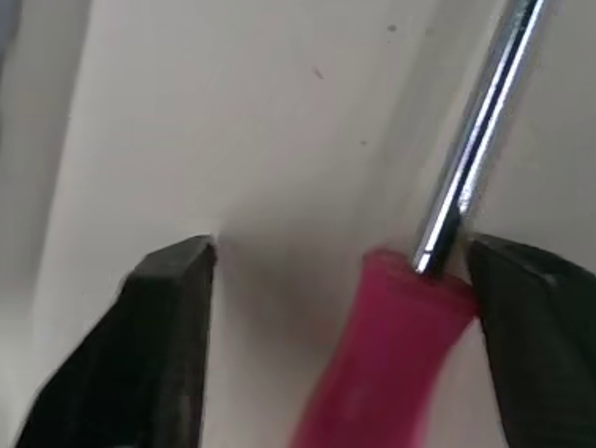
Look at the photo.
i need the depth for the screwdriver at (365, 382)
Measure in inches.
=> 4.0 in
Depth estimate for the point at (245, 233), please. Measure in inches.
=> 4.0 in
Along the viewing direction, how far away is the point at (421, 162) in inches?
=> 3.8 in
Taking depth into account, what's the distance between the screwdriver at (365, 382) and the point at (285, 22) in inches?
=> 2.3 in
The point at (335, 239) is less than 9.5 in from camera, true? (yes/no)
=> Yes
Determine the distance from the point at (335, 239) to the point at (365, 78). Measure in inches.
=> 1.0 in
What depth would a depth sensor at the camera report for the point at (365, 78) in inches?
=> 3.8 in
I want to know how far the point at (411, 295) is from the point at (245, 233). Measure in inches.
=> 1.1 in
